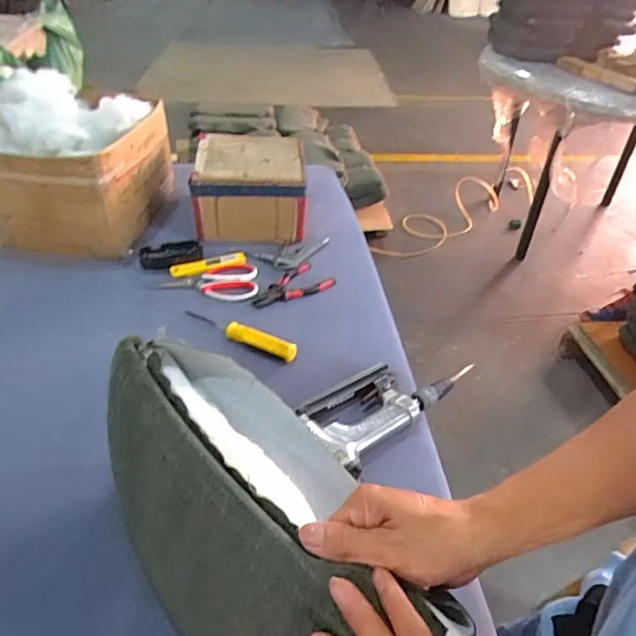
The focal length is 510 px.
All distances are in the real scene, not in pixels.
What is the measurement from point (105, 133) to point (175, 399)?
26.79 inches

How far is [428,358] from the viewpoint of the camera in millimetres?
1930

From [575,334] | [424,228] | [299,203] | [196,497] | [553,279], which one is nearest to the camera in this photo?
[196,497]

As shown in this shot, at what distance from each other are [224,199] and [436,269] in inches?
62.77

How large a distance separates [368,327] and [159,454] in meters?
0.459

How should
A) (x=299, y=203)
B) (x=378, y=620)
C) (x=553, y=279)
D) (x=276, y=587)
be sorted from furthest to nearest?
(x=553, y=279), (x=299, y=203), (x=276, y=587), (x=378, y=620)

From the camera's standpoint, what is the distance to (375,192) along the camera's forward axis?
246.9 centimetres

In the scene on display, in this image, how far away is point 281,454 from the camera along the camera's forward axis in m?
0.442

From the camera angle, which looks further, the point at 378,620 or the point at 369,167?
the point at 369,167

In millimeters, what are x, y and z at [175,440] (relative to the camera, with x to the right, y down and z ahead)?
(-113, 97, 406)

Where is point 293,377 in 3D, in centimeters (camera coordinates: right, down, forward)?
(-3.5, 8.6, 73.1)

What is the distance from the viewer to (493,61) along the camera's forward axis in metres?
2.065

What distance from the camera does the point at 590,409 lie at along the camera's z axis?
1733 millimetres

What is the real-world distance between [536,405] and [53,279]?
1.521 m

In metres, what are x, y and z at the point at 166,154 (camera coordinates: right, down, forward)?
(-0.326, -0.352, 1.095)

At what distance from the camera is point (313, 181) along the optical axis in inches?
47.58

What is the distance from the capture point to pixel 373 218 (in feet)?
8.100

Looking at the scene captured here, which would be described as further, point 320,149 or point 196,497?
point 320,149

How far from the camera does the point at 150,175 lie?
1.024 metres

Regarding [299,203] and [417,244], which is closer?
[299,203]

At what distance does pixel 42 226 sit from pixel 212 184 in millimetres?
311

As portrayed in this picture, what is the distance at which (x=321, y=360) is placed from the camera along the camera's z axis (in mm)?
755

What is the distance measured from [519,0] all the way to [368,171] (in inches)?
37.69
